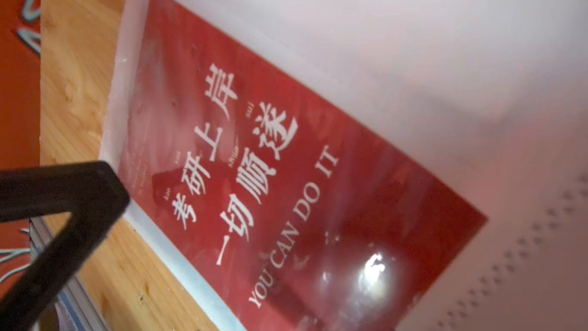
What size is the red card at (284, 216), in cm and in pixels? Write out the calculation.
Actual size ≈ 16.8 cm
Opposite edges: (134, 88), (401, 317)
Apparent size = √((401 − 134)² + (317 − 88)²) = 352 px
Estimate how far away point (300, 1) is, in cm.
9.4
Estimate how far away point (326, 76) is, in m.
0.094
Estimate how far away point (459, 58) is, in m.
0.074
